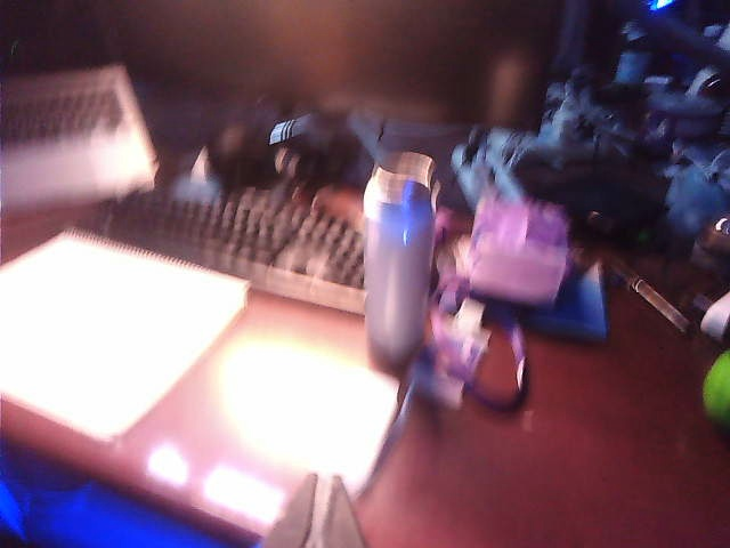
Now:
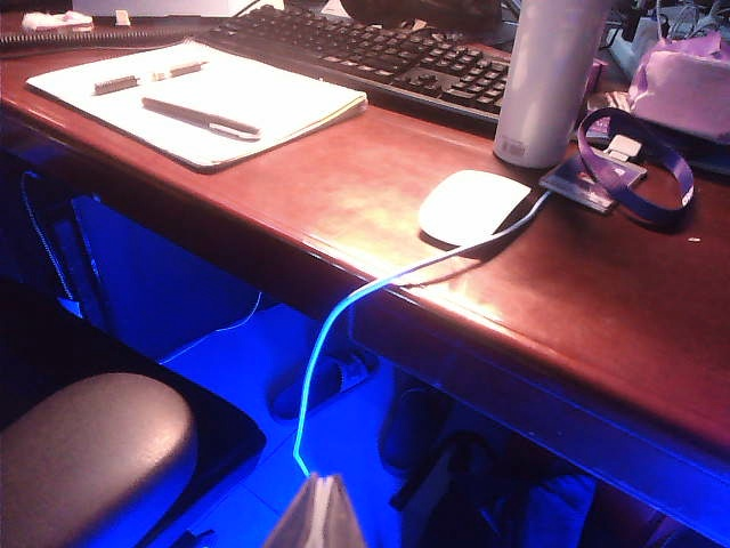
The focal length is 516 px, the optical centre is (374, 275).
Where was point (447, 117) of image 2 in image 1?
[322, 300]
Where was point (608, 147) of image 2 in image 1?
[459, 312]
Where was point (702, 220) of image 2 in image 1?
[531, 393]
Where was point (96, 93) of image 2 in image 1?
out of view
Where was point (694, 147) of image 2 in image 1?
[522, 305]
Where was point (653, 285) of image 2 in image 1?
[496, 487]
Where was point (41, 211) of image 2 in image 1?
out of view
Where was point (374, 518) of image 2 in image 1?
out of view
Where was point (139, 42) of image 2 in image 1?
[16, 244]
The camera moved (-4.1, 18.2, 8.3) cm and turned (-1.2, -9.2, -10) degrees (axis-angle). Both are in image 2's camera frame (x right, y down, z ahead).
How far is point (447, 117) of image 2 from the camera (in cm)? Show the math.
Match in image 1: (322, 300)
Lens distortion: small
With the camera's turn undone = (322, 300) rotated by (1.2, 9.2, 10) degrees = (402, 287)
Parallax in y = 287 − 117 = 170 px
Pixels from centre = 287 − 275 = 12 px
Depth = (focal length × move down − pixels from centre × move ahead) ÷ parallax = (516 × 18.2 − 12 × 8.3) ÷ 170 = (9391.2 − 99.6) ÷ 170 = 9291.6 ÷ 170 = 54.7 cm
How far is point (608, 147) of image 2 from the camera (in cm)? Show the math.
Match in image 1: (459, 312)
Lens distortion: small
With the camera's turn undone = (459, 312) rotated by (1.2, 9.2, 10) degrees = (539, 325)
Parallax in y = 325 − 147 = 178 px
Pixels from centre = 325 − 275 = 50 px
Depth = (focal length × move down − pixels from centre × move ahead) ÷ parallax = (516 × 18.2 − 50 × 8.3) ÷ 178 = (9391.2 − 415) ÷ 178 = 8976.2 ÷ 178 = 50.4 cm
